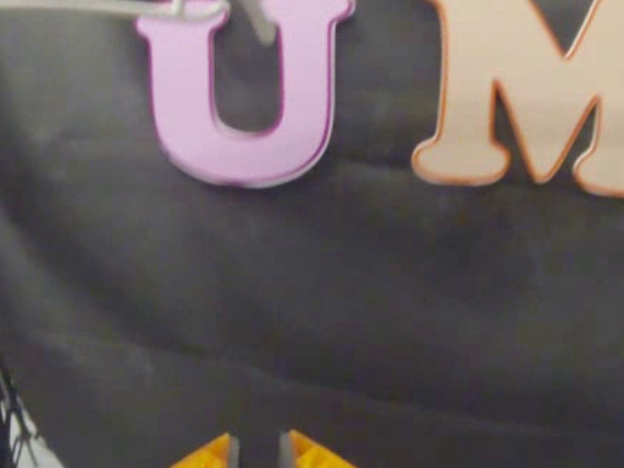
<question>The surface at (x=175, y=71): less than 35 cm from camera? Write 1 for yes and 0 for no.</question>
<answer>0</answer>
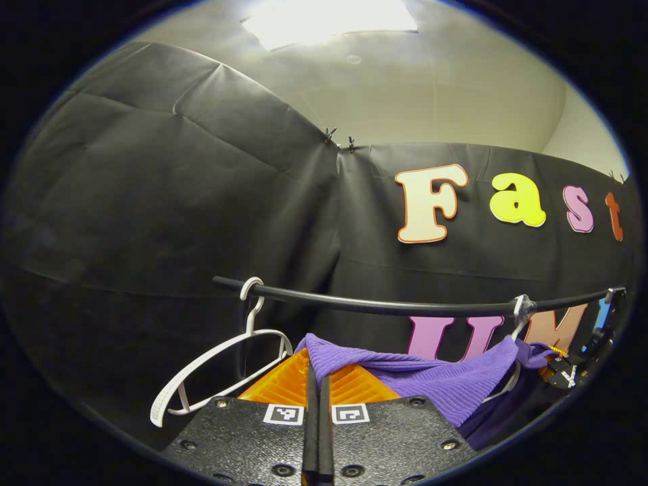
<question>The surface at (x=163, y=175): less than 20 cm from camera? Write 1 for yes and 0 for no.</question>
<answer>0</answer>
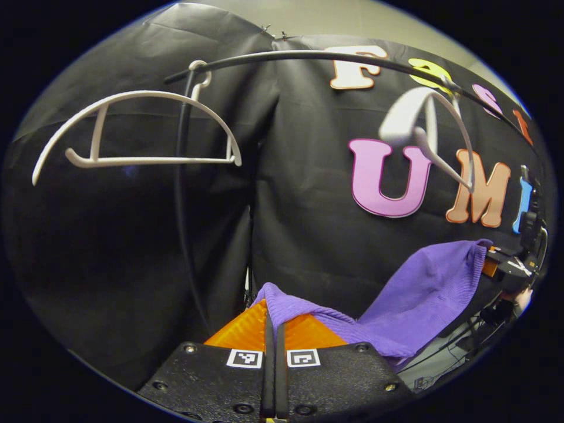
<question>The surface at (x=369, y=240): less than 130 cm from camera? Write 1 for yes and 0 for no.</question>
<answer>1</answer>
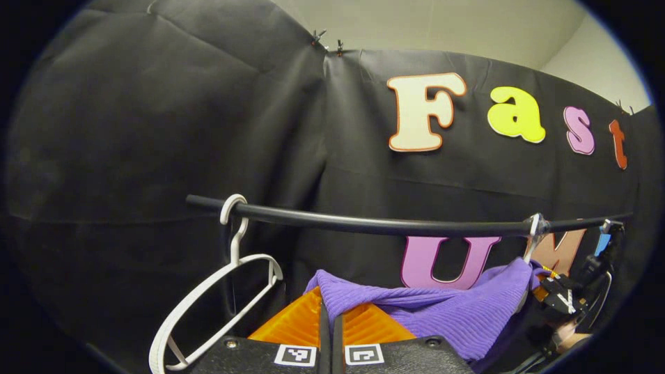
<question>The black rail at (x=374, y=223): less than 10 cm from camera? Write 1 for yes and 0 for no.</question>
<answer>0</answer>
